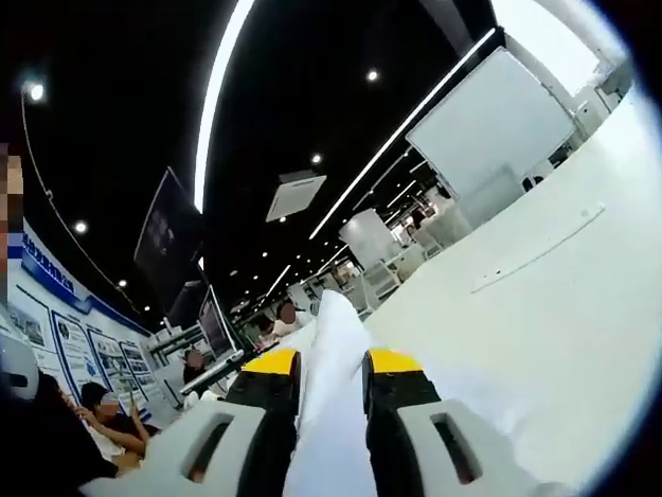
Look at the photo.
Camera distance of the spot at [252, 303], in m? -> 5.19 m
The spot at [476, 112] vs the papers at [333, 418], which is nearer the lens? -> the papers at [333, 418]
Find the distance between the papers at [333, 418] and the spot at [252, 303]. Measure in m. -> 5.44 m
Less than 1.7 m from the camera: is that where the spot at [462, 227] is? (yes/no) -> yes
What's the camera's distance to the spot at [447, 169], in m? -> 1.01 m
